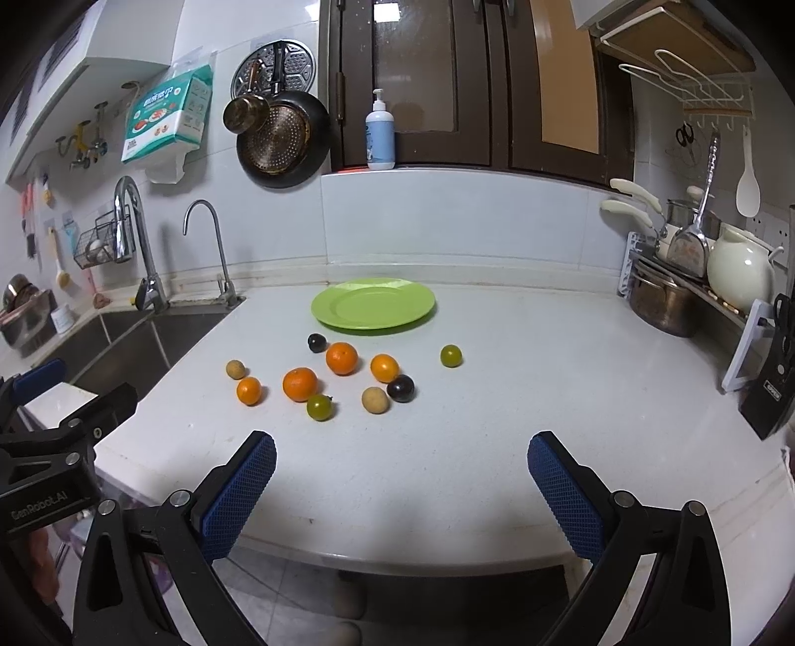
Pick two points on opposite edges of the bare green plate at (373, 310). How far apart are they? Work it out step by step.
Physical span ≈ 21.7 cm
Edge pixels: (310, 308), (436, 303)
Apparent span = sqrt((436 - 310)^2 + (308 - 303)^2) = 126 px
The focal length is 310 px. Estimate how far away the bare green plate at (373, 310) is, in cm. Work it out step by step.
Depth = focal length * physical span / apparent span = 310 * 21.7 / 126 = 53.4 cm
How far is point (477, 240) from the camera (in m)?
0.616
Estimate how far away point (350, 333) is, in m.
0.473
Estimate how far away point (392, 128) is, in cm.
52.1
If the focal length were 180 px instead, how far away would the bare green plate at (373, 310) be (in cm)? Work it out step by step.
Depth = focal length * physical span / apparent span = 180 * 21.7 / 126 = 31.0 cm
